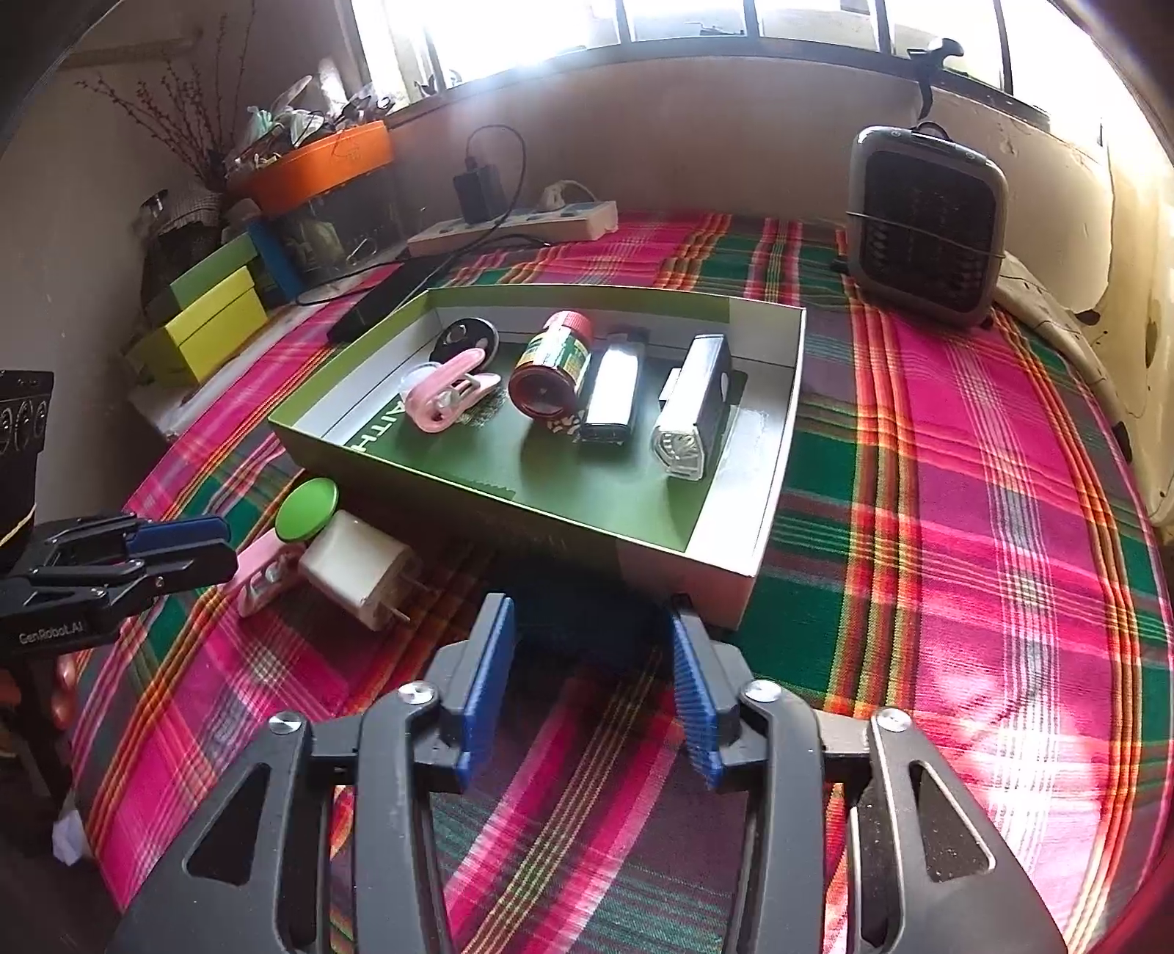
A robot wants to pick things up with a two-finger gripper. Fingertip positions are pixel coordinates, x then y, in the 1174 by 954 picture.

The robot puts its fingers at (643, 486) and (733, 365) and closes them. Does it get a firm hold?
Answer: Yes

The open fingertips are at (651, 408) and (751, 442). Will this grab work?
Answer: Yes

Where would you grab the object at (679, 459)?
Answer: [[656, 409], [748, 427]]

